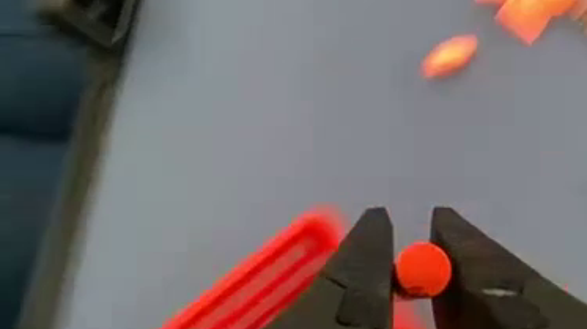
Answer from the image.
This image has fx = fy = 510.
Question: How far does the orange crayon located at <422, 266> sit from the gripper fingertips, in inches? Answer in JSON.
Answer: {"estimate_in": 1.1}

